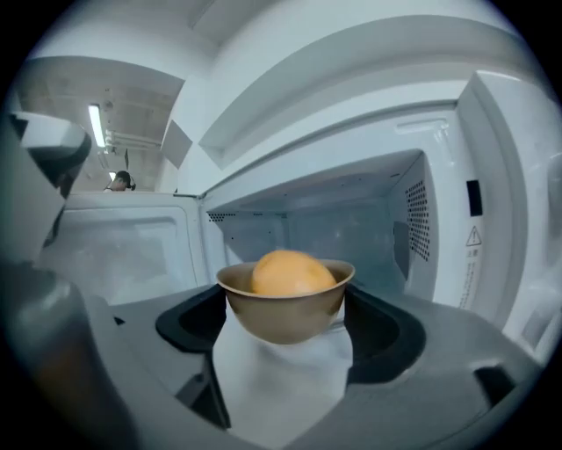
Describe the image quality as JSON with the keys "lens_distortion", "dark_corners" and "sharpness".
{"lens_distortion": "strong fisheye", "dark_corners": true, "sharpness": "somewhat soft"}
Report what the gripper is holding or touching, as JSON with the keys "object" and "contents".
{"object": "tan bowl", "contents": "rounded orange-yellow item"}
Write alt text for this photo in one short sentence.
A gripper holds a bowl with a rounded orange item in front of an open microwave.
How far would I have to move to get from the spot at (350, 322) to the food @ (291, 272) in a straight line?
49 mm.
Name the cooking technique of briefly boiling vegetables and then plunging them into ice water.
Blanching
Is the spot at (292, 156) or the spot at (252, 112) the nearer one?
The spot at (292, 156).
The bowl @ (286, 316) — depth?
58 mm.
